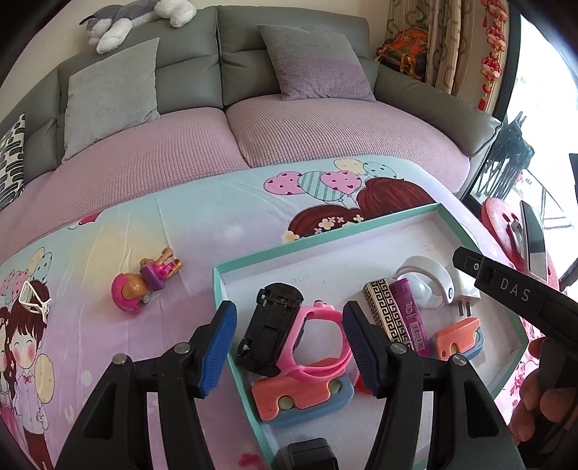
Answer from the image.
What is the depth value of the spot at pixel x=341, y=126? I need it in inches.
I'd estimate 18.3 inches.

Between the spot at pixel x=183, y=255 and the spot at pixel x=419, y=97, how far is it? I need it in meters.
Looks like 1.057 meters.

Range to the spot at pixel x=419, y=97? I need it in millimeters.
Somewhere near 672 millimeters.

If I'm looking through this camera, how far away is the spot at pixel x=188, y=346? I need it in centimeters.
Looks like 7.2 centimeters.

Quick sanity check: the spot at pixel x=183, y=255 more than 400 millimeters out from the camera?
no

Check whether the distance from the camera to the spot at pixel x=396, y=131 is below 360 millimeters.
no

